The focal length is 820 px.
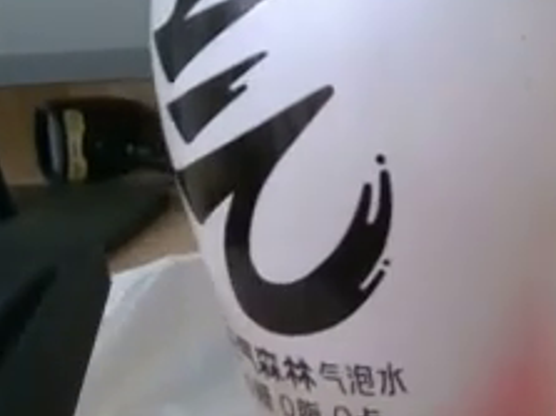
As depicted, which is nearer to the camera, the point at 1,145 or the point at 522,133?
the point at 522,133

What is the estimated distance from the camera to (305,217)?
10.3cm

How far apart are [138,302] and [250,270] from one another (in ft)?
0.308

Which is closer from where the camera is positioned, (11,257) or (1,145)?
(11,257)

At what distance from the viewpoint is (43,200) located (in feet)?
1.839

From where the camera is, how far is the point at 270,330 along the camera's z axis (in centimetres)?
11.3

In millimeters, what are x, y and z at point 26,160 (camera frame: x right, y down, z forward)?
(-179, -32, 621)

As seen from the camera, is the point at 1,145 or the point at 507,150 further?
the point at 1,145

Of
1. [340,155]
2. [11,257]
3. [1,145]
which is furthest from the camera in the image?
[1,145]

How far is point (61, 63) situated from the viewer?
1.463 ft

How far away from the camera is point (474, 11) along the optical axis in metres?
0.095

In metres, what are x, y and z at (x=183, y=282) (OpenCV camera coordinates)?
(-0.023, 0.019, 0.205)

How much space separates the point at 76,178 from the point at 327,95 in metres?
0.548

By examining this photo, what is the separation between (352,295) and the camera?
0.104 m

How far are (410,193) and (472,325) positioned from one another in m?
0.022

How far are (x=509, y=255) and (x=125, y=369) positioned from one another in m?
0.120

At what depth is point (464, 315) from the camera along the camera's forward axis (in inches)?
4.17

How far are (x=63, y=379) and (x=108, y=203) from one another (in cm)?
44.0

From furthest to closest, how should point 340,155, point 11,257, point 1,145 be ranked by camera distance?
point 1,145
point 11,257
point 340,155

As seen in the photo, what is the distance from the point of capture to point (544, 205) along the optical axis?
0.345 ft

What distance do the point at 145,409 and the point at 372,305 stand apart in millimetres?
116

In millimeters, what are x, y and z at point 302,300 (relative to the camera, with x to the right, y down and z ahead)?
(4, 12, 107)

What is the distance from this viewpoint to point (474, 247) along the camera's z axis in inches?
4.03
